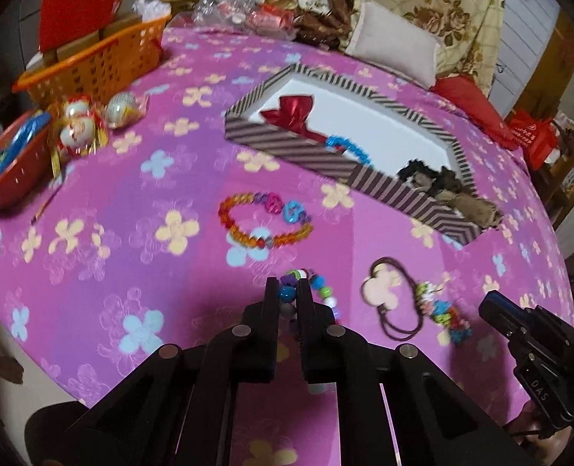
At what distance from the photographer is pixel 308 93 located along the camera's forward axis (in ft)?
1.12

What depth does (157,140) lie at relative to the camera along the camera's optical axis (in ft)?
0.77

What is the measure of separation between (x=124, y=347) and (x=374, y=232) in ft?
0.79

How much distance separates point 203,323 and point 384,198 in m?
0.21

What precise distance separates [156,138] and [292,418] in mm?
310

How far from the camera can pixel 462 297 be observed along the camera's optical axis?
200 millimetres

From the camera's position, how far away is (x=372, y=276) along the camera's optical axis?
0.640ft

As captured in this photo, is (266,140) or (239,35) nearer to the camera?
(266,140)

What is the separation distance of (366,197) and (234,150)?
0.15 meters

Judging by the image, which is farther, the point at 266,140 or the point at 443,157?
the point at 443,157

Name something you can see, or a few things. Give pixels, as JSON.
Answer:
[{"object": "multicoloured bead bracelet", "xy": [319, 286]}, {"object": "red bowl", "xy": [15, 163]}, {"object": "orange crystal bracelet", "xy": [264, 219]}, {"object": "orange basket", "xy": [97, 62]}]

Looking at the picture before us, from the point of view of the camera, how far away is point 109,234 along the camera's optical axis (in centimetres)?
16.7

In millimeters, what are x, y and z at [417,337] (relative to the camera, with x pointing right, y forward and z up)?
(116, 171, -93)

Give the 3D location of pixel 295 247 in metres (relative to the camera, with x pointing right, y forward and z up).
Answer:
(0.007, 0.196, -0.012)

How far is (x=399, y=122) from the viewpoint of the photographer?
355mm

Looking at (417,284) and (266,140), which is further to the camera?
(266,140)

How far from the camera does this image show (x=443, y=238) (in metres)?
0.24

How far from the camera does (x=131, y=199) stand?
0.19 m
